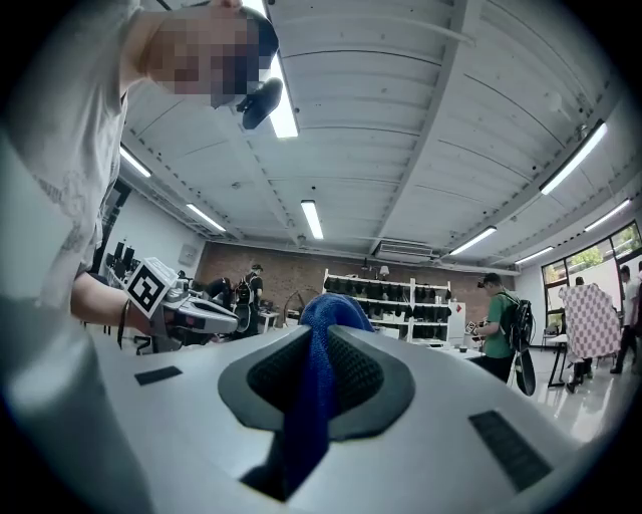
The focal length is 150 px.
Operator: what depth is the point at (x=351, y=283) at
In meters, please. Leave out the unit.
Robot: 3.427
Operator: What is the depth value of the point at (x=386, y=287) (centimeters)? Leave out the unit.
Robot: 330.8
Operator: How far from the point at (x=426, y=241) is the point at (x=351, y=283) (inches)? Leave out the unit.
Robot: 86.5
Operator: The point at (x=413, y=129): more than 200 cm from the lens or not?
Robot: No.
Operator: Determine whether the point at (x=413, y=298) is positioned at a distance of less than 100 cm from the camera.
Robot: No.
